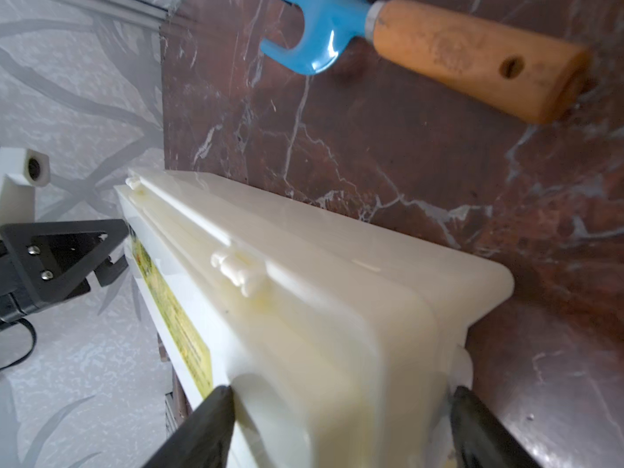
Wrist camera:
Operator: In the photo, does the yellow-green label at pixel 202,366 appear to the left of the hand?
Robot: Yes.
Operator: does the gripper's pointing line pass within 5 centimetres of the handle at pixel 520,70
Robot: No.
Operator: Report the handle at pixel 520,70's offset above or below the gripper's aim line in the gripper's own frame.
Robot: Up by 8.8 centimetres.
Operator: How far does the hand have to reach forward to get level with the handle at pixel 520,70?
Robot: 4.2 centimetres.
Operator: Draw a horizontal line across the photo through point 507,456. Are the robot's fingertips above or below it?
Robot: Above.
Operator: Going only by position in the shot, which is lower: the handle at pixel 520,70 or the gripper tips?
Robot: The gripper tips.
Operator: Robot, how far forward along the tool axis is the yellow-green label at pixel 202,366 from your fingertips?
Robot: 1.7 centimetres.
